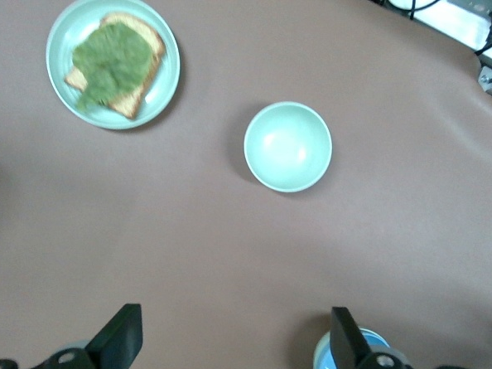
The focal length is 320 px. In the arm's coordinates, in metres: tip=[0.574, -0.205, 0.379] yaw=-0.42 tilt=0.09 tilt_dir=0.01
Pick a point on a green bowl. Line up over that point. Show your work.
Green bowl: pixel (317, 366)
Going straight down, the gripper lands at: (232, 228)
Error right in the image ≈ 0.131 m
Error up in the image ≈ -0.217 m
Image right, in the arm's axes = (cos(yaw), sin(yaw)) = (cos(-0.42), sin(-0.42)) = (0.913, -0.408)
Image up, in the arm's axes = (-sin(yaw), cos(yaw)) = (0.408, 0.913)
Move = error right × image right + error up × image up = 0.131 × (0.913, -0.408) + (-0.217) × (0.408, 0.913) = (0.031, -0.252) m
Goal = tip + move = (0.574, -0.205) + (0.031, -0.252) = (0.605, -0.457) m
Distance to move = √(0.031² + (-0.252)²) = 0.254 m
Lined up before moving (within 0.02 m)? 0.254 ≥ 0.02, so no
